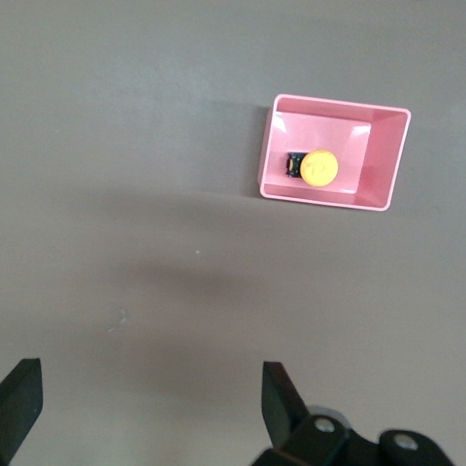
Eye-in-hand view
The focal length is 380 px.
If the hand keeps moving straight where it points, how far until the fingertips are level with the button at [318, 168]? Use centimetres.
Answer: 24.1 centimetres
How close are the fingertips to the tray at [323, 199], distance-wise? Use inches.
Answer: 13.3 inches
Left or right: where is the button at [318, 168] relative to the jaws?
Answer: Right
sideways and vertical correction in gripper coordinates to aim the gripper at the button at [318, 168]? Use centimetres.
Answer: Right by 15.8 centimetres, then up by 10.2 centimetres
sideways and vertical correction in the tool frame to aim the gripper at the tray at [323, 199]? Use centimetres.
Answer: Right by 17.9 centimetres, then up by 6.8 centimetres
